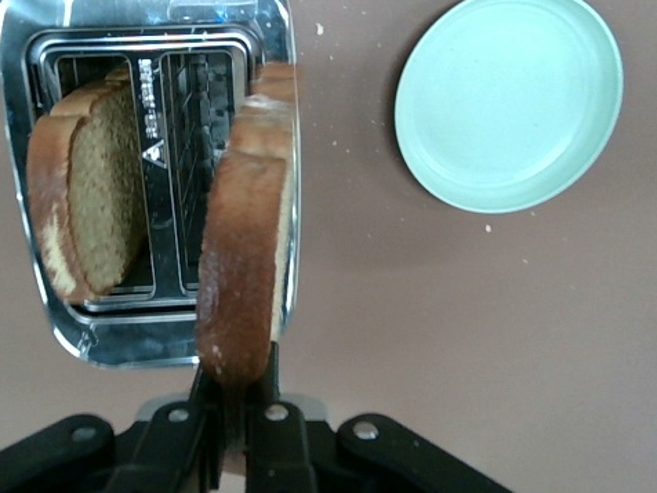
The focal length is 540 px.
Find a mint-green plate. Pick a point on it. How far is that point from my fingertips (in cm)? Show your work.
Where the fingertips would meet: at (240, 371), depth ~ 16.4 cm
Mint-green plate: at (510, 97), depth ~ 47.0 cm
Forward = object depth - fingertip depth = 47.0 - 16.4 = 30.6 cm
Right of the fingertips ~ 21.9 cm
Down from the fingertips ~ -12.5 cm
Total distance = sqrt(forward**2 + right**2 + down**2) = sqrt(30.6**2 + 21.9**2 + (-12.5)**2) = 39.7 cm
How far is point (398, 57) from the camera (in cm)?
45.9
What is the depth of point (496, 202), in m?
0.491
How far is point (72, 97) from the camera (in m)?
0.268
